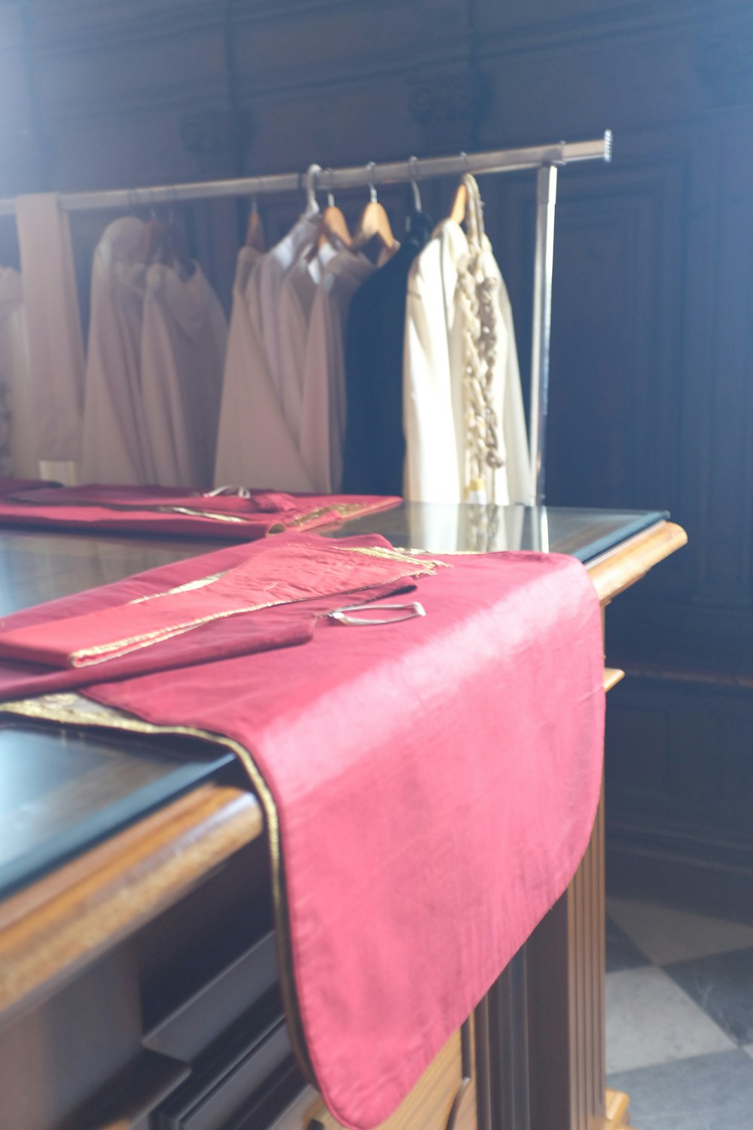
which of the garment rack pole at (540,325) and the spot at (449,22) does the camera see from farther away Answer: the spot at (449,22)
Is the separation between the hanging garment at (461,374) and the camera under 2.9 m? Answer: no
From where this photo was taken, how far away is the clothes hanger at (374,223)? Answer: 4.47 m
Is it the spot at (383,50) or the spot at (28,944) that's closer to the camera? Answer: the spot at (28,944)
